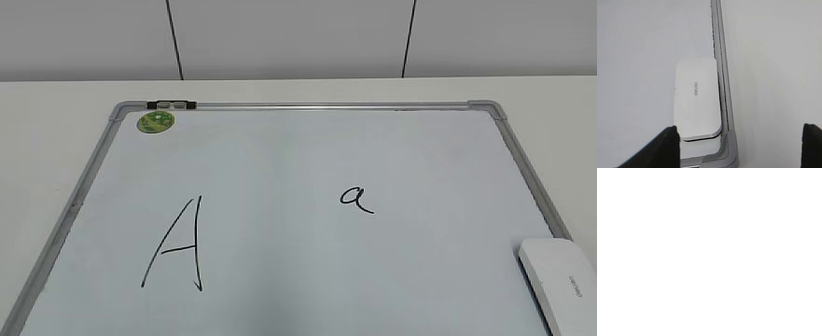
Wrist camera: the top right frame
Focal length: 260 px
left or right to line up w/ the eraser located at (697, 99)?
Left
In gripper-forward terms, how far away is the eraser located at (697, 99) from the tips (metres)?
0.23 metres
